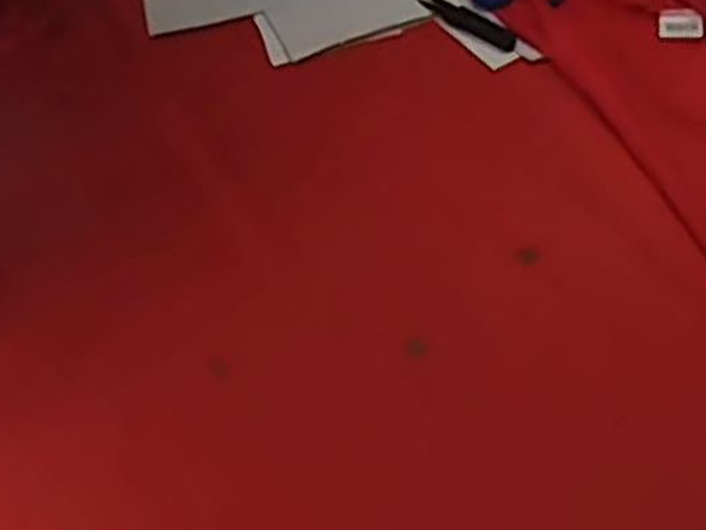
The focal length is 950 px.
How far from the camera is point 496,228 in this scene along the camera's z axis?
64.4 centimetres

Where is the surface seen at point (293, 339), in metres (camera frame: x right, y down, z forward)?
(-0.037, 0.047, 0.597)

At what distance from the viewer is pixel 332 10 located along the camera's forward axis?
800 millimetres

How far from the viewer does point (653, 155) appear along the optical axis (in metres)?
0.656

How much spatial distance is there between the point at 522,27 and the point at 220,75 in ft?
0.795

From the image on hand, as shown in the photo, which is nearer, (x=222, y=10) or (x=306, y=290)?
(x=306, y=290)

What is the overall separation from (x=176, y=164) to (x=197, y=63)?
0.123 meters

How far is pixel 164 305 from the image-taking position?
623 mm

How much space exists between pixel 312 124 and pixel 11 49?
254 millimetres

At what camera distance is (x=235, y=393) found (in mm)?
584

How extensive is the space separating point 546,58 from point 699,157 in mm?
145

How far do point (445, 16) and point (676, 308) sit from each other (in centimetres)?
32.4

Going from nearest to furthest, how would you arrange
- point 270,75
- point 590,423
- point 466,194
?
point 590,423 → point 466,194 → point 270,75

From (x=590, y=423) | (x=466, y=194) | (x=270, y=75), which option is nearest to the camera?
(x=590, y=423)

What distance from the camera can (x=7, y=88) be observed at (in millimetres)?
763

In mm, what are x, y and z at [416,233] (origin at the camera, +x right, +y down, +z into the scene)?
(44, -21, 647)

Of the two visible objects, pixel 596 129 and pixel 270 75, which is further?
pixel 270 75

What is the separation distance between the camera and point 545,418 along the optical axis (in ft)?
1.869

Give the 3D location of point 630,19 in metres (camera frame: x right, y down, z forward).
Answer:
(0.217, -0.191, 0.732)

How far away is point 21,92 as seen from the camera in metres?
0.759

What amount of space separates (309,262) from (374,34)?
9.68 inches

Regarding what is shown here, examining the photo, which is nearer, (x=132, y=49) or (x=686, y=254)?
(x=686, y=254)

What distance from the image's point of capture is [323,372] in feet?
1.925
